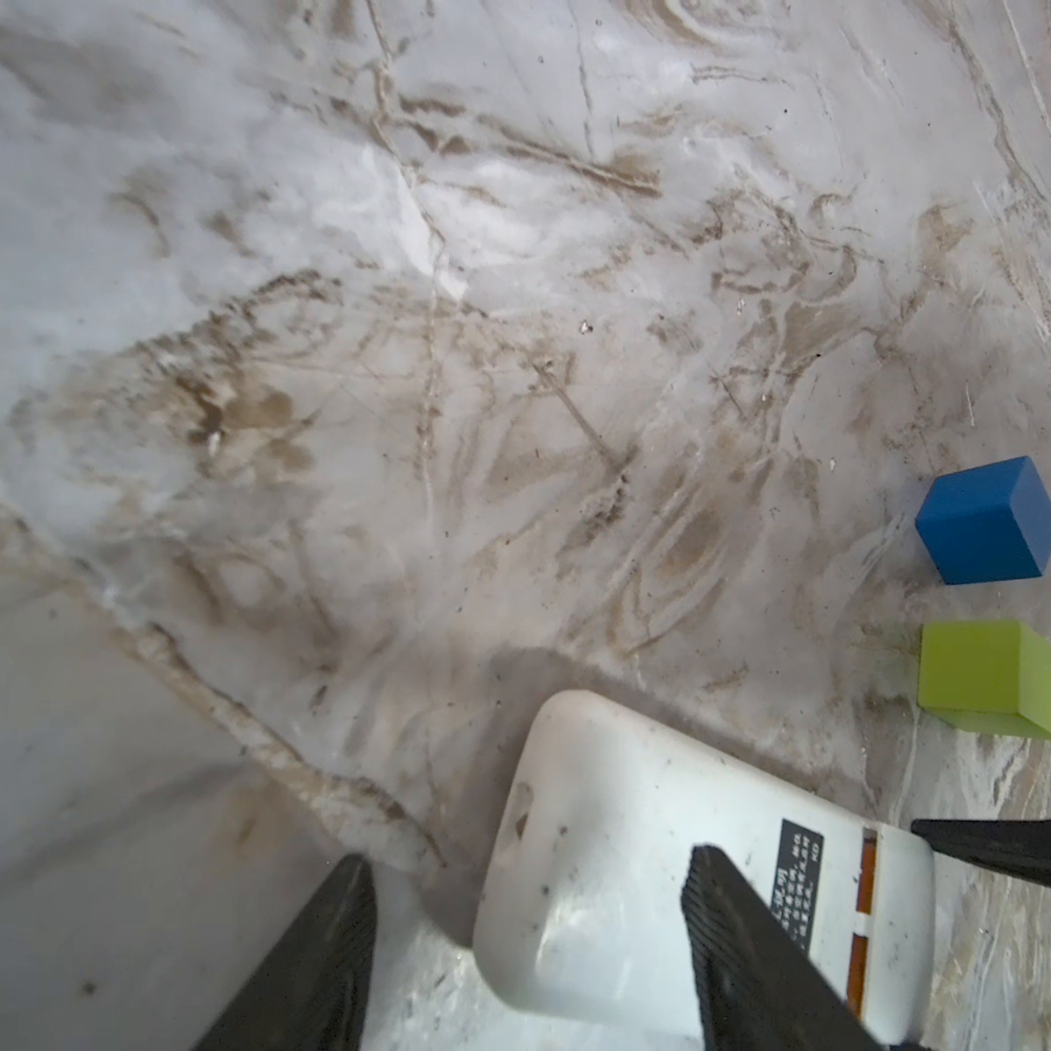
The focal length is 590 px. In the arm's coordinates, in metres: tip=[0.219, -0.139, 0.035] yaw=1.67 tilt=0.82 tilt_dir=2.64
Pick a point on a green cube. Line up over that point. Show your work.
Green cube: pixel (987, 662)
Where the gripper would land: (448, 848)
Error right in the image ≈ 0.179 m
Error up in the image ≈ 0.033 m
Image right, in the arm's axes = (cos(yaw), sin(yaw)) = (cos(1.67), sin(1.67)) = (-0.099, 0.995)
Image up, in the arm's axes = (-sin(yaw), cos(yaw)) = (-0.995, -0.099)
Move = error right × image right + error up × image up = 0.179 × (-0.099, 0.995) + 0.033 × (-0.995, -0.099) = (-0.051, 0.175) m
New position = tip + move = (0.219, -0.139) + (-0.051, 0.175) = (0.168, 0.036) m
Distance to move = √((-0.051)² + 0.175²) = 0.182 m
Already lined up (within 0.02 m)? 0.182 ≥ 0.02, so no
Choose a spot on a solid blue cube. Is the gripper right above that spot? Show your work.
Solid blue cube: pixel (987, 523)
Where the gripper would land: (448, 848)
Error right in the image ≈ 0.187 m
Error up in the image ≈ 0.078 m
Image right, in the arm's axes = (cos(yaw), sin(yaw)) = (cos(1.67), sin(1.67)) = (-0.099, 0.995)
Image up, in the arm's axes = (-sin(yaw), cos(yaw)) = (-0.995, -0.099)
Move = error right × image right + error up × image up = 0.187 × (-0.099, 0.995) + 0.078 × (-0.995, -0.099) = (-0.096, 0.178) m
New position = tip + move = (0.219, -0.139) + (-0.096, 0.178) = (0.123, 0.039) m
Distance to move = √((-0.096)² + 0.178²) = 0.202 m
Lined up (within 0.02 m)? 0.202 ≥ 0.02, so no
